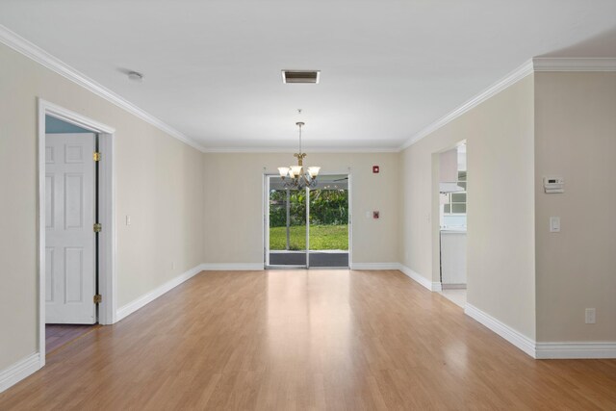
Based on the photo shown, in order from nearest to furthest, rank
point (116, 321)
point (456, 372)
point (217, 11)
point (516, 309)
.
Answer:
point (217, 11), point (456, 372), point (516, 309), point (116, 321)

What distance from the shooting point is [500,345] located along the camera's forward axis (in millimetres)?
3676

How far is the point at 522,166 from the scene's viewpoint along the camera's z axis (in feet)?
11.8

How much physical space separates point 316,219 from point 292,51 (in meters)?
5.56

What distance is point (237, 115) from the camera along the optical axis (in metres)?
5.18

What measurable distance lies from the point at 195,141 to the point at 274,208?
220cm

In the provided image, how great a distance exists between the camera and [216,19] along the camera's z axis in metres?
2.59

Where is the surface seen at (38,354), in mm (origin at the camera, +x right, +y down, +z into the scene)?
(-2218, 1226, 3143)

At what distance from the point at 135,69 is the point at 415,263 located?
5506 millimetres

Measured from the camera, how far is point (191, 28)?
2.72 m

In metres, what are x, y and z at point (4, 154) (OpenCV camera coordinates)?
(-2.25, -0.38, 2.84)

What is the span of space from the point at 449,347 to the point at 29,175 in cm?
395

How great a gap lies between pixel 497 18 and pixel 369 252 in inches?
235

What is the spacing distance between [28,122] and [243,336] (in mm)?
2692

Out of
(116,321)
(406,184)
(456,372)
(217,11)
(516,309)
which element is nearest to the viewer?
(217,11)

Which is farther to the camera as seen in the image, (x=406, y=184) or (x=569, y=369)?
(x=406, y=184)

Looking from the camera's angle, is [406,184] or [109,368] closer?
[109,368]

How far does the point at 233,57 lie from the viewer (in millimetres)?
3223

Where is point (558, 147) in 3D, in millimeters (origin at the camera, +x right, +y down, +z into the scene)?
(2244, -517, 3424)

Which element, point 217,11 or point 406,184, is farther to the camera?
point 406,184

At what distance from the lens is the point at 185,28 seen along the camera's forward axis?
272 cm

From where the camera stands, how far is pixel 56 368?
3180mm

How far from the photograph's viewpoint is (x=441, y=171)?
6.28m
